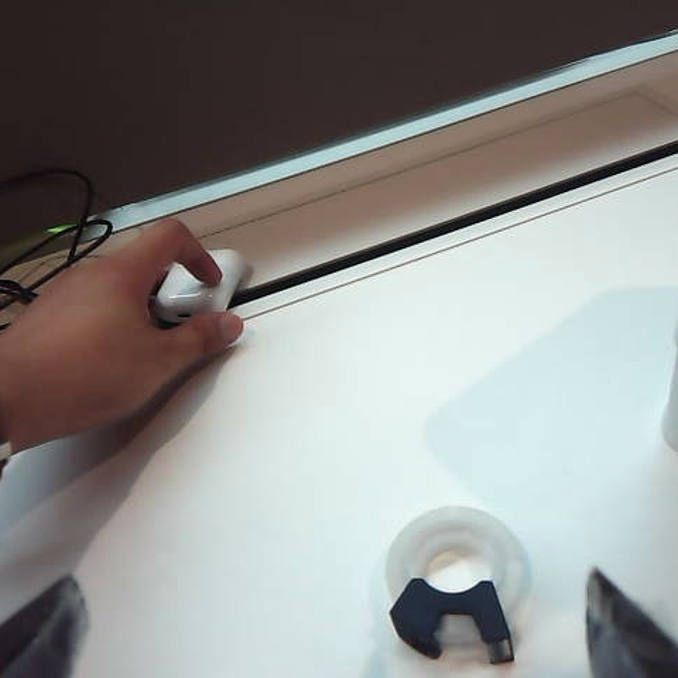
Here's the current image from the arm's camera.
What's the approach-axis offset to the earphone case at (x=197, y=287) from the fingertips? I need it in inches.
10.4 in
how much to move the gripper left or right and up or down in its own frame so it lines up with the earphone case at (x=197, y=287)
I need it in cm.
left: 10.4 cm, down: 6.9 cm
